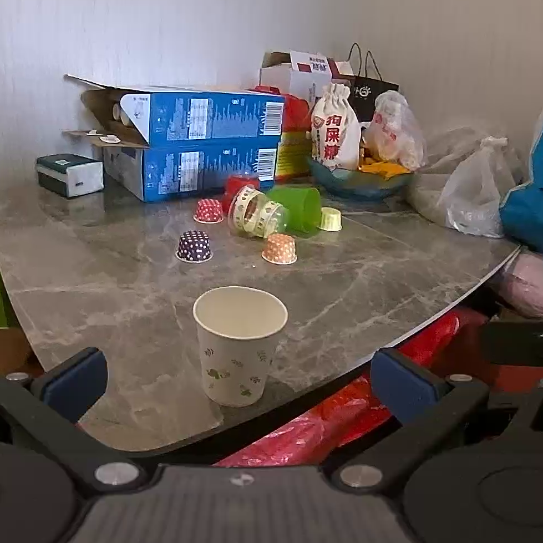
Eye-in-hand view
If you spun the picture half a turn, which of the green cup at (300, 202) or the white paper cup at (239, 323) would sit higher in the frame?
A. the white paper cup B. the green cup
-> A.
Counting pixel rows from the top of the image, which of the green cup at (300, 202) or the white paper cup at (239, 323) has the lower row index?
A. the white paper cup B. the green cup
-> B.
Using a depth slice that isolates whichever of the white paper cup at (239, 323) and the green cup at (300, 202) is nearer, would the slice exclude the green cup at (300, 202)?
A. no B. yes
-> B.
